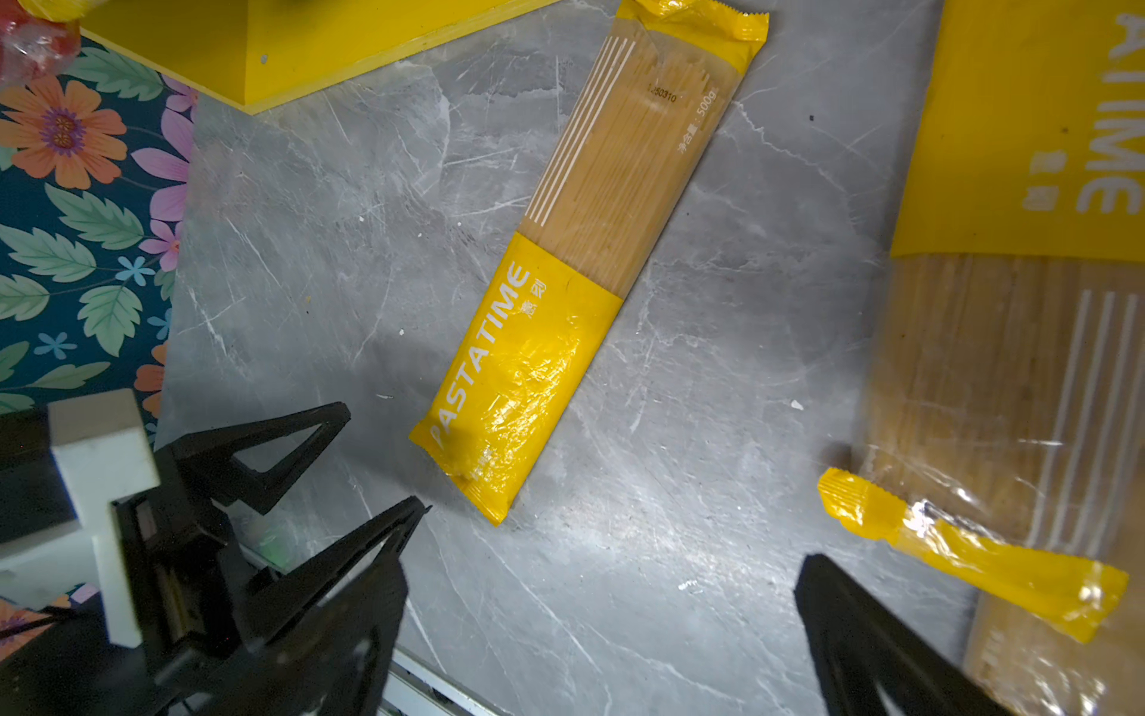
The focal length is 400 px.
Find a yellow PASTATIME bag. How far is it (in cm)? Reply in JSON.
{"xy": [677, 51], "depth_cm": 21.8}
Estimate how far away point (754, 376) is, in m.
0.221
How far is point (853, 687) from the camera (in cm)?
7.6
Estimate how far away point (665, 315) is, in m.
0.241
